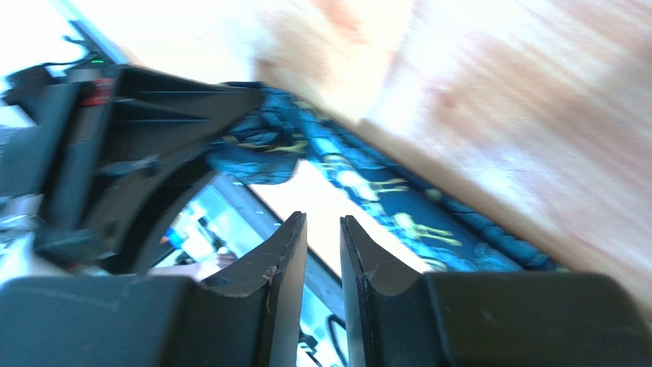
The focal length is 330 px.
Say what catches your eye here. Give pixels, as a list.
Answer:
- tie [398, 206]

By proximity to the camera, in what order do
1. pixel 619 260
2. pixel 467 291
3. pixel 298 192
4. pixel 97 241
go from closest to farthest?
pixel 467 291 < pixel 619 260 < pixel 97 241 < pixel 298 192

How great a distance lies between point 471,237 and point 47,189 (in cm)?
17.3

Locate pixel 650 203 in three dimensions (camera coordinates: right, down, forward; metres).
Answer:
(0.086, 0.005, 0.085)

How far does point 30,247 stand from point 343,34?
148 millimetres

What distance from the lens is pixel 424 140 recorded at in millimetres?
131

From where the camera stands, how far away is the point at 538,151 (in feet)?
0.32

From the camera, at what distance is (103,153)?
0.15 m

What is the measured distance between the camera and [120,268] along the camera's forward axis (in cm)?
16.7

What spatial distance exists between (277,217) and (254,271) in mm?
299

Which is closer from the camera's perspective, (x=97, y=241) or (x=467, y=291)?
(x=467, y=291)

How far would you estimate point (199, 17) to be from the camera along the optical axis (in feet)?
0.68

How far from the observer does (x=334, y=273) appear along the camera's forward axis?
0.35m

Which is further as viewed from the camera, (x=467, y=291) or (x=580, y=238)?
(x=580, y=238)

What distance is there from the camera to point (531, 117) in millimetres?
94

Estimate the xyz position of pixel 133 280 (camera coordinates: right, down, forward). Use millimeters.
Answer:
(-20, 10, 34)

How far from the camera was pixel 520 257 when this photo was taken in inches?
4.84
